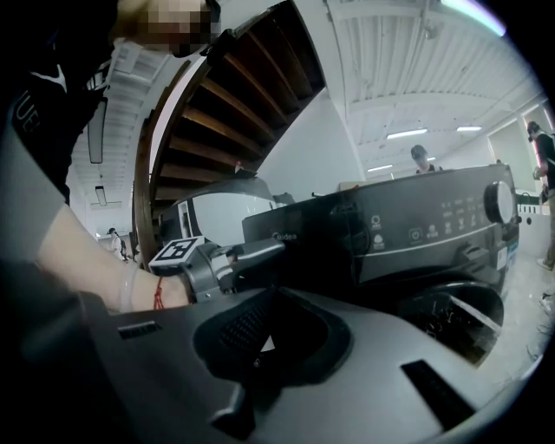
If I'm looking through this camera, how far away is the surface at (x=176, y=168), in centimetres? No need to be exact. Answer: 104 cm
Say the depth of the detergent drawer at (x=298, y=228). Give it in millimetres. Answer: 198 mm
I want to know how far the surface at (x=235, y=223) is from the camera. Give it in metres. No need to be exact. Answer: 0.50 m
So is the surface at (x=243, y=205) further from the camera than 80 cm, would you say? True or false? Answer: false
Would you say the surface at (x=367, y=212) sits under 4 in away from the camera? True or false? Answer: false
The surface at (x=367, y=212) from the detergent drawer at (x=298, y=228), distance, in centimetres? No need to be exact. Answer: 10 cm
